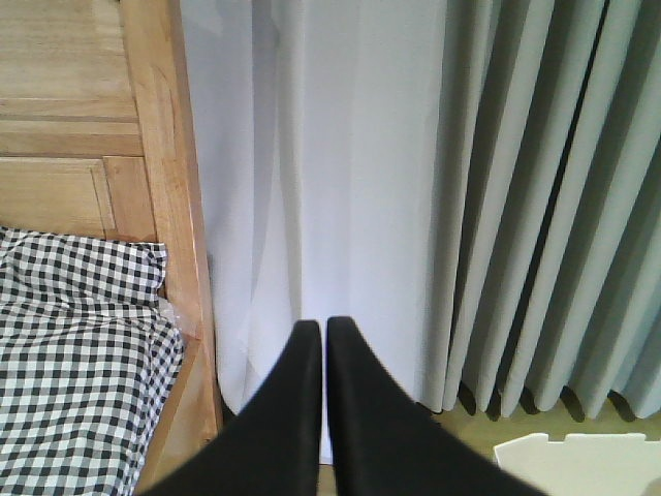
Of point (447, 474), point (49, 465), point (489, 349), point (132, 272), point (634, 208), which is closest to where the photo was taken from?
point (447, 474)

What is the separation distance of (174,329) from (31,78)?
42.1cm

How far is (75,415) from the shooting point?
60.8 centimetres

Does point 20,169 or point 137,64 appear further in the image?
point 20,169

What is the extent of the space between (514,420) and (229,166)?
0.953 metres

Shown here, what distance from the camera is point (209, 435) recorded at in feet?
3.374

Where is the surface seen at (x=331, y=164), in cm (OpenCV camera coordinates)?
(1.9, -10.3, 85.7)

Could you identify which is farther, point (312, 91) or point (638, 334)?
point (638, 334)

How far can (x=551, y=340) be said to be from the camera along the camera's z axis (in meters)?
1.190

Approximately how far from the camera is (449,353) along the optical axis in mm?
1185

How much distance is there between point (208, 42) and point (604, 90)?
67.1 centimetres

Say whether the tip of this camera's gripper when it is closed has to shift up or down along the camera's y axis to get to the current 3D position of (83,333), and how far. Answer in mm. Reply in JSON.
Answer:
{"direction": "down", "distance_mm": 114}

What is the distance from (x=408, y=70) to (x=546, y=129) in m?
0.309

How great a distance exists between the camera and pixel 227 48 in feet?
2.713

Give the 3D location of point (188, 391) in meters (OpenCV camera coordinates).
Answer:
(-0.213, 0.267, 0.835)

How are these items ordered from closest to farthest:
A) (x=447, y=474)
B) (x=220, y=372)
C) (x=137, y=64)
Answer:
(x=447, y=474)
(x=137, y=64)
(x=220, y=372)

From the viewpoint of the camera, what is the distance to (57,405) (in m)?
0.619

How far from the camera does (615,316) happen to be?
114.4 cm

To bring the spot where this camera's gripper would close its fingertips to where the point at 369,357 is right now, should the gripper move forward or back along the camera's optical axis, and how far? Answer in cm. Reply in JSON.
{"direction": "back", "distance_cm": 2.3}

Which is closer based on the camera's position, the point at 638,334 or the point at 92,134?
the point at 92,134

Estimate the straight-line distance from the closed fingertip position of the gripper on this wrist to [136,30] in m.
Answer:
0.673

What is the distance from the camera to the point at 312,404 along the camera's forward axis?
0.083 meters

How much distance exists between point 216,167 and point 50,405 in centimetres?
44.5

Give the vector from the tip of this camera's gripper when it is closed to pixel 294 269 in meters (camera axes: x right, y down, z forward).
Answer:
(-0.044, 0.046, 0.785)

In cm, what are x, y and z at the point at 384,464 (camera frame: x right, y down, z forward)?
(0.8, 3.0, 6.4)

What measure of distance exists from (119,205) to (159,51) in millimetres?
253

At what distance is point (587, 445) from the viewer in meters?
0.673
